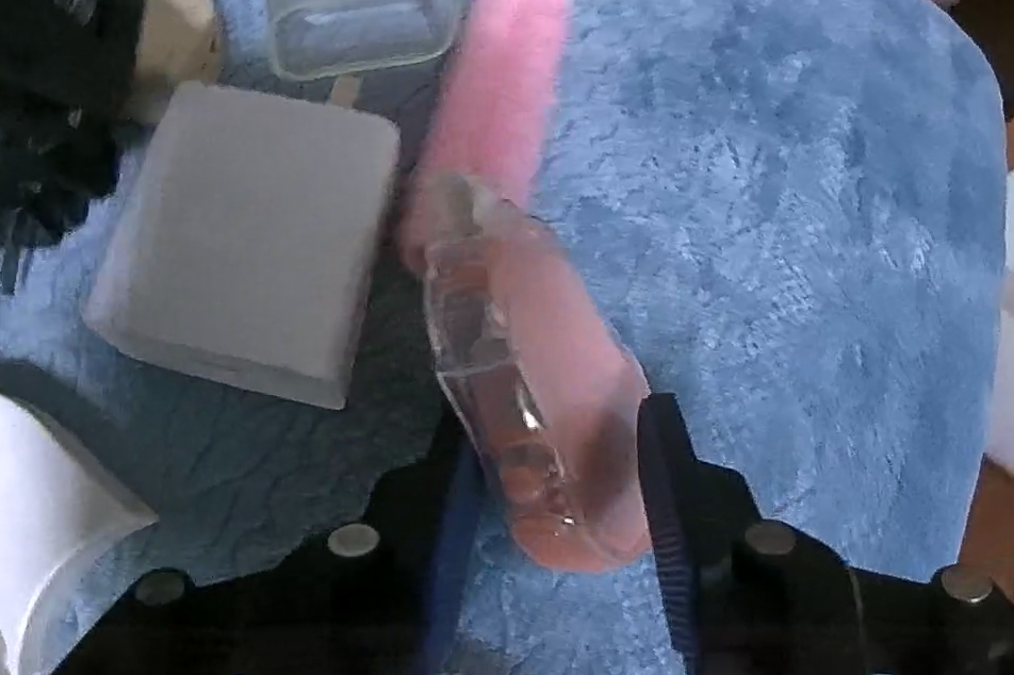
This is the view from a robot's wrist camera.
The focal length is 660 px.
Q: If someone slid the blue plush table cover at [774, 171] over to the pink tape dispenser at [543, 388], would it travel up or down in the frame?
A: Down.
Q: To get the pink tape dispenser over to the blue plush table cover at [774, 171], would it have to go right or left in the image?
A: Right.
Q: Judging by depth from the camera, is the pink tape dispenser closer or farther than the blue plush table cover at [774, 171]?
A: Closer.
